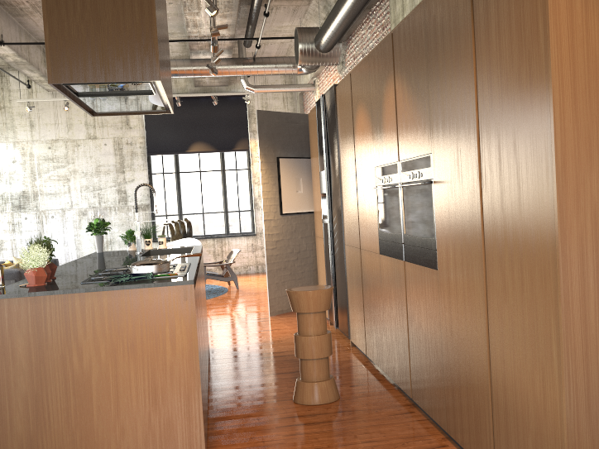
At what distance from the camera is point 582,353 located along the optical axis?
3172 mm

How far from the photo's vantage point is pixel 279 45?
1673cm

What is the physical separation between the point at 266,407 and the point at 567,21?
4.14 meters

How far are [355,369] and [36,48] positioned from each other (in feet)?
35.9

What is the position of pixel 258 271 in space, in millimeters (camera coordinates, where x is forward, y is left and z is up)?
(18496, 1022, -1187)

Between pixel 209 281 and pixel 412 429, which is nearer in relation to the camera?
pixel 412 429

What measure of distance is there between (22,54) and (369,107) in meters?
9.44

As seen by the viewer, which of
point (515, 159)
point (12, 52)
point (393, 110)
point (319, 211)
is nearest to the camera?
point (515, 159)

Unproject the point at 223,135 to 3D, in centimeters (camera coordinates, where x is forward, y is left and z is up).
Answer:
(1829, 186, 220)

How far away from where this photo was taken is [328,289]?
242 inches

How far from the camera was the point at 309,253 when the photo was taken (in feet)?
39.0

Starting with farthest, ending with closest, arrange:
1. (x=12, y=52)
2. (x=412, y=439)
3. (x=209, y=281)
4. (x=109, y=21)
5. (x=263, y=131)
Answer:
(x=209, y=281), (x=12, y=52), (x=263, y=131), (x=412, y=439), (x=109, y=21)

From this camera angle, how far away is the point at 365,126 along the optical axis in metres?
6.95

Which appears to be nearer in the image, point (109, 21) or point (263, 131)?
point (109, 21)

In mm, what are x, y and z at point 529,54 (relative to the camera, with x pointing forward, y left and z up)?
(3335, -1056, 781)

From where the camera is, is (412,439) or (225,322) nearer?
(412,439)

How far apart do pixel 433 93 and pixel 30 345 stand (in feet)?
9.77

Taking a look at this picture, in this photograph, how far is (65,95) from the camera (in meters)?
5.02

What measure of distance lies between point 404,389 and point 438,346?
1176 millimetres

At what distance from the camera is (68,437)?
4550 mm

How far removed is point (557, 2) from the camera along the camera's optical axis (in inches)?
123

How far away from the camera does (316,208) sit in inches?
417

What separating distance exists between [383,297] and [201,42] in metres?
8.16
